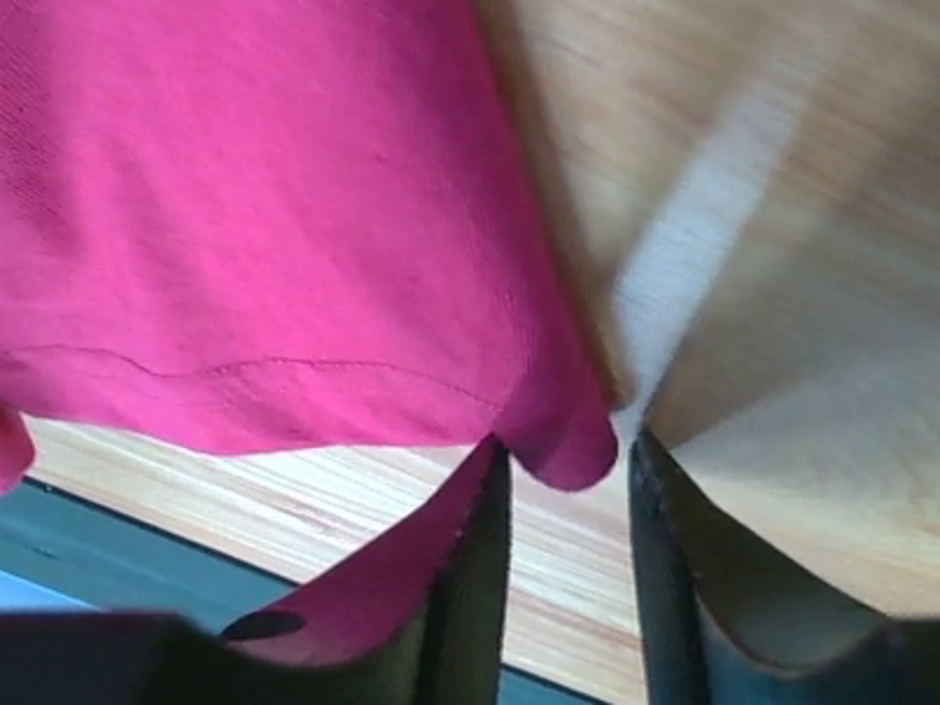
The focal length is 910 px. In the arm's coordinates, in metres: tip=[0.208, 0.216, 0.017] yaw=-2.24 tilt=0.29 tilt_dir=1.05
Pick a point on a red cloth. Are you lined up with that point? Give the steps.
Red cloth: pixel (185, 178)
Going straight down, the gripper lands at: (571, 455)
Offset right in the picture ≈ -0.049 m
Offset up in the picture ≈ 0.053 m
Picture right, in the arm's axes = (cos(yaw), sin(yaw)) = (cos(-2.24), sin(-2.24)) = (-0.620, -0.784)
Picture up, in the arm's axes = (-sin(yaw), cos(yaw)) = (0.784, -0.620)
Move = offset right × picture right + offset up × picture up = -0.049 × (-0.620, -0.784) + 0.053 × (0.784, -0.620) = (0.072, 0.006) m
New position = tip + move = (0.208, 0.216) + (0.072, 0.006) = (0.280, 0.222) m
Length of the move = √(0.072² + 0.006²) = 0.072 m
Lined up (within 0.02 m)? 0.072 ≥ 0.02, so no
